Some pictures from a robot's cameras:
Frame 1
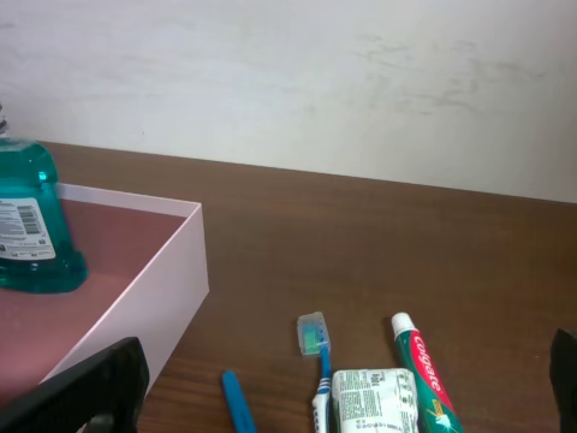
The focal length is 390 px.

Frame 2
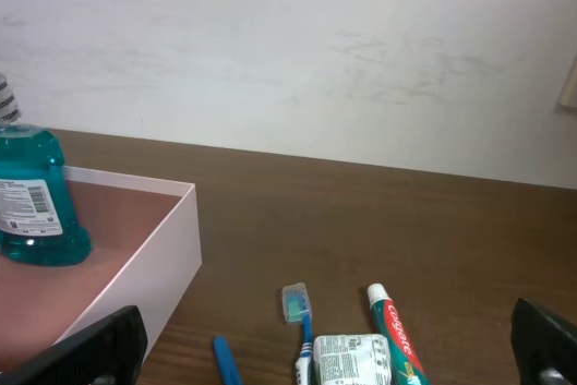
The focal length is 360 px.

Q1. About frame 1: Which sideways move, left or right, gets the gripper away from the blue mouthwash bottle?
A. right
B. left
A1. A.

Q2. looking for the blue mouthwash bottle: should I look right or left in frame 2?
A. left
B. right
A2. A.

